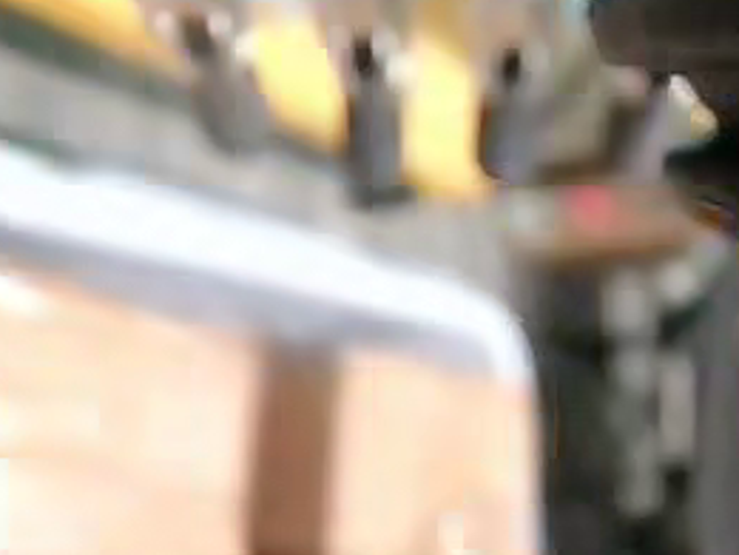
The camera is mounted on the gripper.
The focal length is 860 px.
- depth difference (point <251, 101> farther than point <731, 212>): 0.077 m
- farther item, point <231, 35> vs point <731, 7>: point <231, 35>
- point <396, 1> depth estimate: 0.126 m
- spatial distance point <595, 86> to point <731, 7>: 0.072 m
